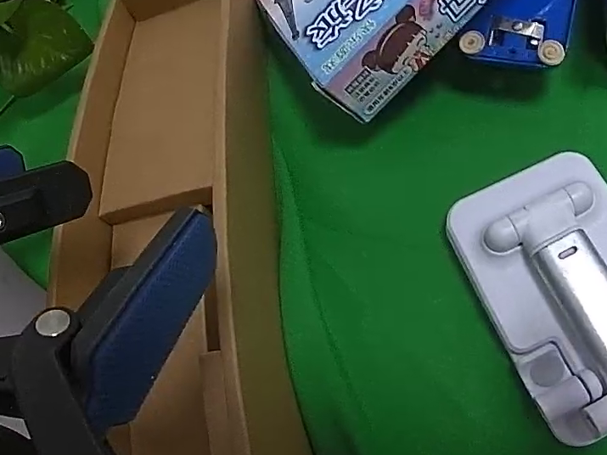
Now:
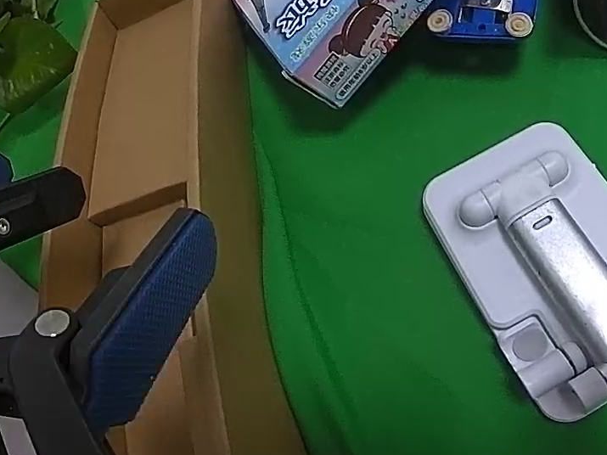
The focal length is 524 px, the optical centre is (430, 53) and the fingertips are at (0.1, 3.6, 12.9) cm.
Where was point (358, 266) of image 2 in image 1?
[378, 282]
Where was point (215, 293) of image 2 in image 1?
[234, 302]
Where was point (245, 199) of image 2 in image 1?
[264, 206]
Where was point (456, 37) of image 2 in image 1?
[487, 60]
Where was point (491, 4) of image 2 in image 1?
[521, 29]
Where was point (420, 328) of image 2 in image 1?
[438, 349]
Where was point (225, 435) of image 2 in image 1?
[248, 453]
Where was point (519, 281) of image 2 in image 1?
[540, 308]
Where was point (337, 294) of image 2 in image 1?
[355, 310]
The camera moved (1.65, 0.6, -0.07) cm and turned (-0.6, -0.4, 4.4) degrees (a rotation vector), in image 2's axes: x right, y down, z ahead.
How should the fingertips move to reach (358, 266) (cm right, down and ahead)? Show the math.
Match in image 1: (378, 282)
Lens distortion: large, but it mostly cancels out here
With the camera's turn undone = (378, 282) rotated by (0.6, 0.4, -4.4) degrees = (399, 279)
Disparity in x = 399 − 358 = 41 px
Pixels from centre = 399 − 430 = -31 px
Depth = (focal length × move right − pixels from centre × move ahead) / disparity = (524 × 1.65 − (-31) × (-0.07)) / 41 = (864.6 − 2.17) / 41 = 862.43 / 41 = 21.0 cm
Right of the camera ≈ -3.1 cm
Down from the camera ≈ 9.1 cm
From the fingertips = (right, down, depth) − fingertips = (-3.1, 9.1, 21.0) − (0.1, 3.6, 12.9) = (-3.2, 5.5, 8.1) cm
Would the fingertips close on that exact spot? no
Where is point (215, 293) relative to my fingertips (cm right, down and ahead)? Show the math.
Match in image 1: (234, 302)
Lens distortion: too large to triangulate
Depth by eye ≈ 15.2 cm
Right of the camera ≈ -7.2 cm
Down from the camera ≈ 8.1 cm
From the fingertips = (right, down, depth) − fingertips = (-7.2, 8.1, 15.2) − (0.1, 3.6, 12.9) = (-7.3, 4.5, 2.3) cm
Would the fingertips close on that exact spot? no
